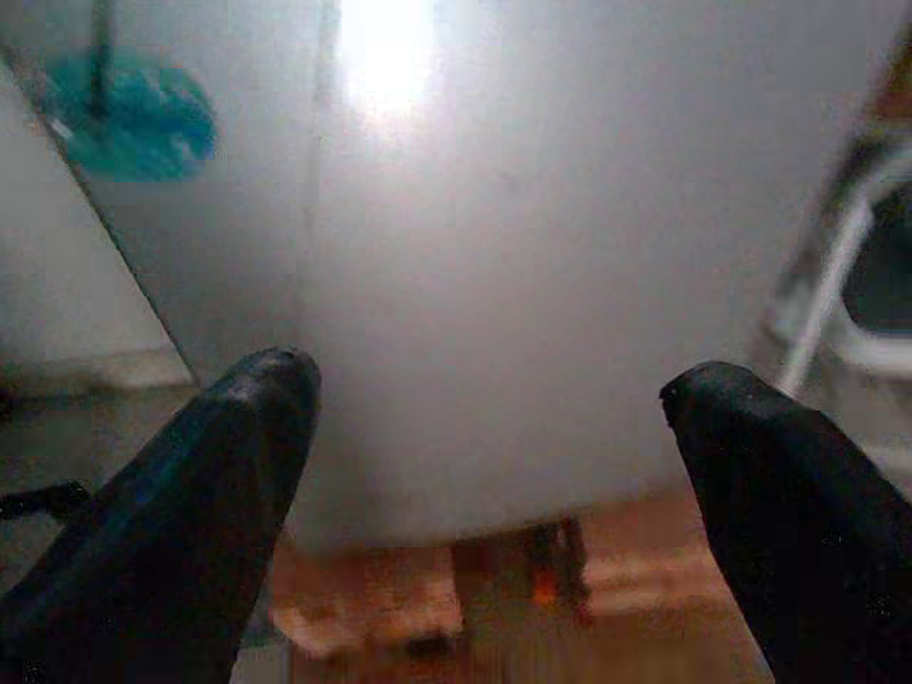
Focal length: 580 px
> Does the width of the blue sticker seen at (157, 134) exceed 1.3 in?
yes
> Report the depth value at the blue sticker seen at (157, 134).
10 in or so.
